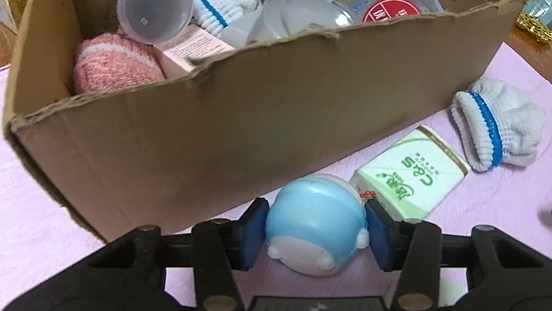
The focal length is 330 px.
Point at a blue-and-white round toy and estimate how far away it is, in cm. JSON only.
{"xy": [316, 223], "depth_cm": 11.8}
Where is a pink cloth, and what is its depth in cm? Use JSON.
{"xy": [54, 228], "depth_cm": 13.2}
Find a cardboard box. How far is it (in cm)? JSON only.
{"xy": [250, 112], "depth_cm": 11.5}
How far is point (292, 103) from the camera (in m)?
0.12
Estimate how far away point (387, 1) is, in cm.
20.0
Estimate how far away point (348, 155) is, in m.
0.20
